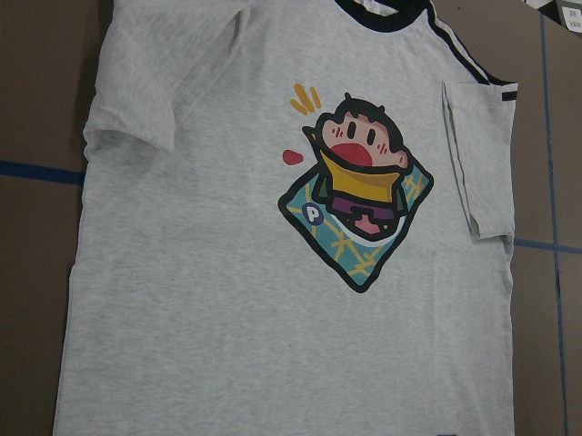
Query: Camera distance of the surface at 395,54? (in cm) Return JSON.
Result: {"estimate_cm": 51.1}
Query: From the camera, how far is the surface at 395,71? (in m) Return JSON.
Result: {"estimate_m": 0.508}
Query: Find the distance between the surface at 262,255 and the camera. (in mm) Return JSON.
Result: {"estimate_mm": 387}
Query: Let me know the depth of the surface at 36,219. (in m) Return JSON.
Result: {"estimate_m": 0.299}
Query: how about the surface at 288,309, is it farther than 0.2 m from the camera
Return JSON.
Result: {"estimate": true}
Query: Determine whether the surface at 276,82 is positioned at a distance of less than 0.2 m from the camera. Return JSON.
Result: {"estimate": false}
